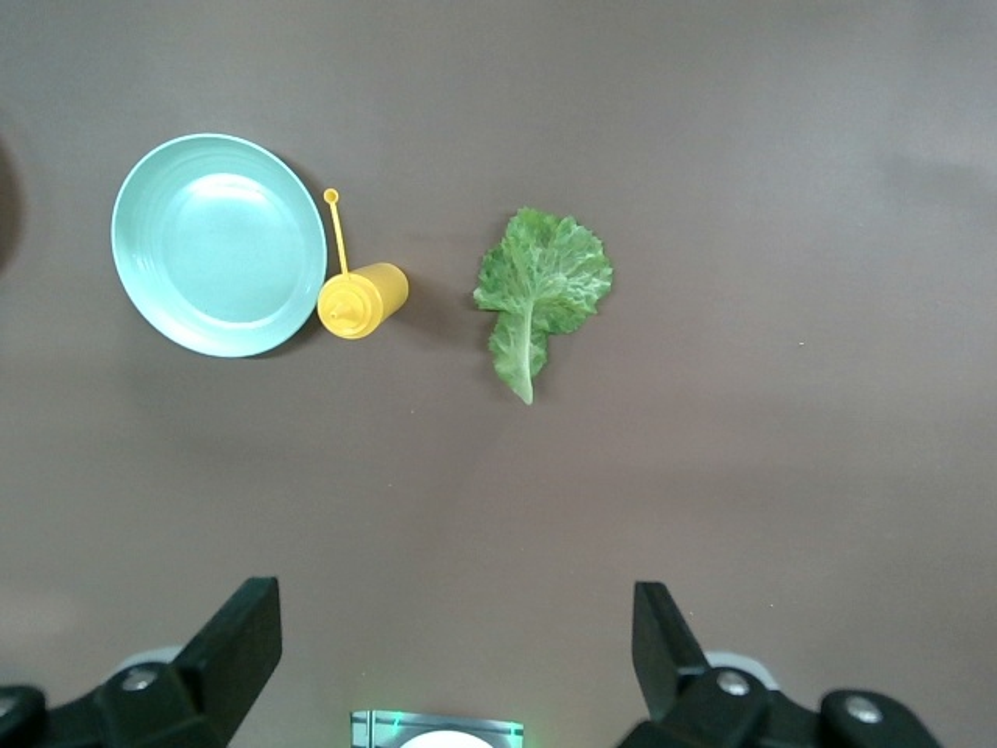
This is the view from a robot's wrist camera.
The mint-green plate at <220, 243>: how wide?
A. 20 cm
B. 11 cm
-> A
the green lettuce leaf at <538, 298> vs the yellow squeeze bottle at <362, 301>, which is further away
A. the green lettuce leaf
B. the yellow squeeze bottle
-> A
